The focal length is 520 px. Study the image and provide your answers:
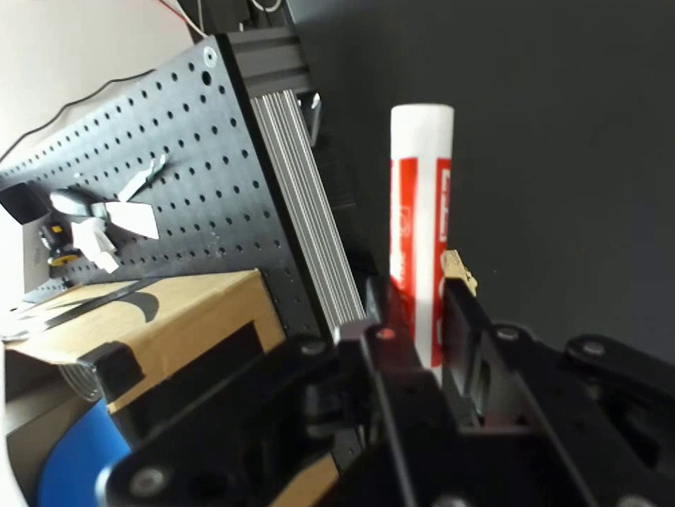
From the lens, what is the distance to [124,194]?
19.80 inches

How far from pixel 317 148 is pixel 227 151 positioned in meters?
0.093

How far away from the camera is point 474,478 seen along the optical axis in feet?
0.250

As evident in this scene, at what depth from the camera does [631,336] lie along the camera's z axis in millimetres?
370

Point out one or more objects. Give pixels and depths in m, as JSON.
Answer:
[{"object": "marker", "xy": [422, 232], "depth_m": 0.150}]

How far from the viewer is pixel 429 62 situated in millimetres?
373

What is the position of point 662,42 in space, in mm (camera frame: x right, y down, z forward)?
(180, -117, 293)

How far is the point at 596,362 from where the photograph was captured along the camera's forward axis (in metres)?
0.116

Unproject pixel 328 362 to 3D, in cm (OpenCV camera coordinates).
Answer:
(-0.2, 2.4, 11.5)

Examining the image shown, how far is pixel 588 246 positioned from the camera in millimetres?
362

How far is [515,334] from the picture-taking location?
0.129 metres

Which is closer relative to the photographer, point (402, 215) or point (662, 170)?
point (402, 215)

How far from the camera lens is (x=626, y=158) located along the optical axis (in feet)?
1.073

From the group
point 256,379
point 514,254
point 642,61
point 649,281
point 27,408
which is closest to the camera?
point 256,379

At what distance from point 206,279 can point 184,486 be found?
1.258 ft

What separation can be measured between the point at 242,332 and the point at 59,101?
71.4 centimetres

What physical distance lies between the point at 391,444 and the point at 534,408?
28 millimetres

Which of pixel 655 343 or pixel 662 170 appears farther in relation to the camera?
pixel 655 343
